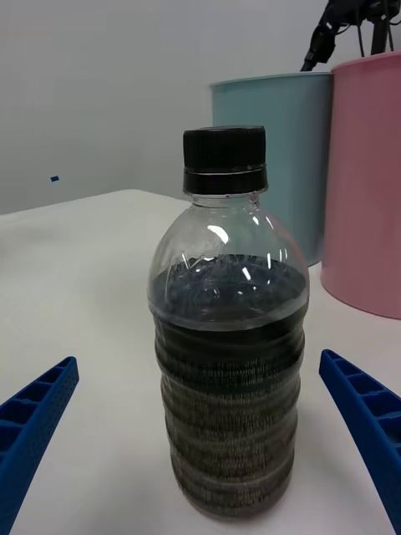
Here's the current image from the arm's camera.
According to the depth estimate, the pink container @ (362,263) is 31.2cm from the camera.
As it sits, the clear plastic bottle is 17.9cm tall.
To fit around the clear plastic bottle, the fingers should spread 5.8cm.
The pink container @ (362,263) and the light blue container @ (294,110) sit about 17.0cm from each other.
